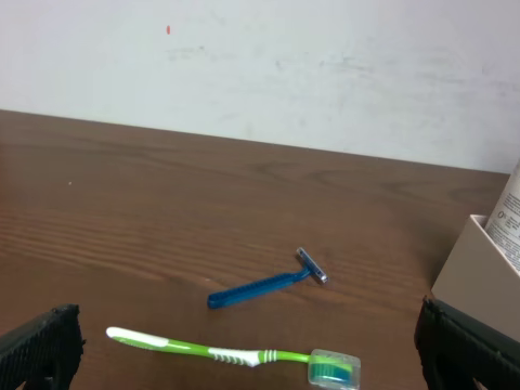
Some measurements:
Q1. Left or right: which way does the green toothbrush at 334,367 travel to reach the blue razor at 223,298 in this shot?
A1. left

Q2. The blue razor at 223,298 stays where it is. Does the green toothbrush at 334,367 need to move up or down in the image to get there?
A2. up

